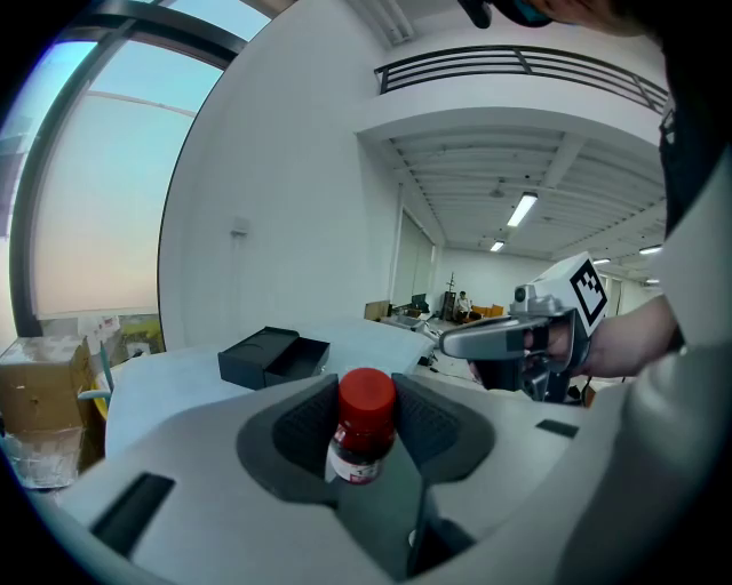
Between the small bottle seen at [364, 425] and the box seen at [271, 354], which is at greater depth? The box
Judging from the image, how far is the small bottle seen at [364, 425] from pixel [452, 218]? ~4.46 m
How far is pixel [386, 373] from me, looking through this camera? ~0.53 m
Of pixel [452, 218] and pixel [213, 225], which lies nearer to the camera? Pixel [213, 225]
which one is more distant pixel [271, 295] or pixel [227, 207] Pixel [271, 295]
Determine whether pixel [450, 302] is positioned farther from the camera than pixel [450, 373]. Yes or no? Yes
